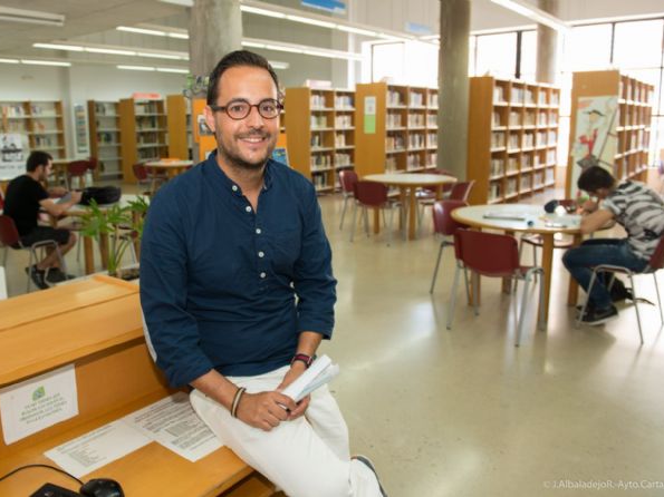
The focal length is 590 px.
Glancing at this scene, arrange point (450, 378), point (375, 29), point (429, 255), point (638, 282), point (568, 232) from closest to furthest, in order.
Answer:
point (450, 378) < point (568, 232) < point (638, 282) < point (429, 255) < point (375, 29)

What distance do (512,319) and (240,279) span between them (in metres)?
3.22

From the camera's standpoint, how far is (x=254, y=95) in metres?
1.68

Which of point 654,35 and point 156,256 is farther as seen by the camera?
point 654,35

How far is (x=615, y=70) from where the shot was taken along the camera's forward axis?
7428 millimetres

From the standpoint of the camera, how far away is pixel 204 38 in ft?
16.8

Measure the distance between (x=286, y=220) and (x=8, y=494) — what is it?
1.01m

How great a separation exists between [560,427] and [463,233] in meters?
1.56

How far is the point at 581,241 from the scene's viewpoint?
483 cm

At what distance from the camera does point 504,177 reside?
10073 mm

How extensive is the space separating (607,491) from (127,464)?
6.27ft

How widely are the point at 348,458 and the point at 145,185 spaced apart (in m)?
12.9

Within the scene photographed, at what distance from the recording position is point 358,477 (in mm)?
1667

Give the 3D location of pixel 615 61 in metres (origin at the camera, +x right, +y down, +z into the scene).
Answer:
(6.32, -4.17, 13.01)

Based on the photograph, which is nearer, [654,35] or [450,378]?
[450,378]

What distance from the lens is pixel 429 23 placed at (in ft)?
47.8

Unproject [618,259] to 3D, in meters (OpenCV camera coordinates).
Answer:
(2.05, 0.08, 4.16)

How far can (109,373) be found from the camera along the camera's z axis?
1.83 metres

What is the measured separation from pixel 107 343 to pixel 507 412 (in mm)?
2142

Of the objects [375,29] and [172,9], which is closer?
[172,9]

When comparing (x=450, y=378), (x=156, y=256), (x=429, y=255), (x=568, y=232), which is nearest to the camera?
(x=156, y=256)

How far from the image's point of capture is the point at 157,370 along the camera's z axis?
6.53 feet

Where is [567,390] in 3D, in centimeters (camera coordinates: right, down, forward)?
(133, 80, 330)
